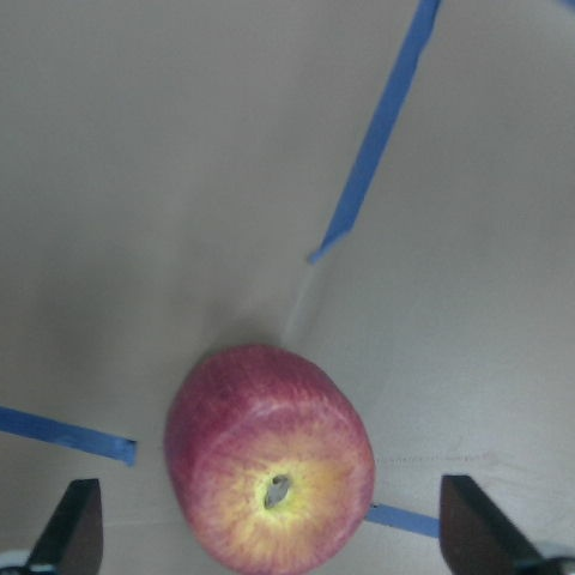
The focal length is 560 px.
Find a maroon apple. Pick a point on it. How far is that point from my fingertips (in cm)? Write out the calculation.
Where the fingertips would meet: at (266, 489), depth ~ 16.0 cm
Maroon apple: at (270, 452), depth ~ 17.2 cm
Ahead = object depth - fingertip depth = 17.2 - 16.0 = 1.2 cm
Right of the fingertips ~ 0.2 cm
Down from the fingertips ~ -0.7 cm
Total distance = sqrt(ahead**2 + right**2 + down**2) = sqrt(1.2**2 + 0.2**2 + (-0.7)**2) = 1.4 cm
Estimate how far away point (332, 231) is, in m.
0.228
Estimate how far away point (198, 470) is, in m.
0.173
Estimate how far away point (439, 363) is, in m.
0.250
